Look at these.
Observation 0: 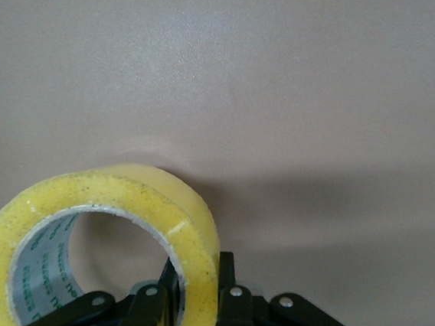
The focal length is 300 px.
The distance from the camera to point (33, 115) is 20.7 centimetres.
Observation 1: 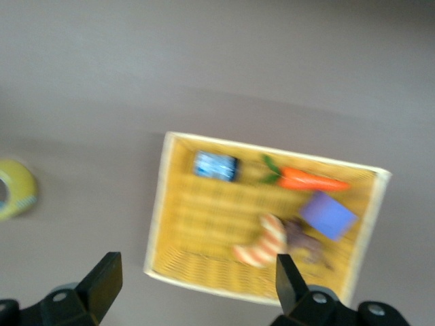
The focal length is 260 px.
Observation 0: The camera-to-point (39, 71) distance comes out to 20.3 centimetres.
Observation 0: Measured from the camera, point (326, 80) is 19.0 centimetres away.
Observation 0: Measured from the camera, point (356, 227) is 19.7 centimetres away.
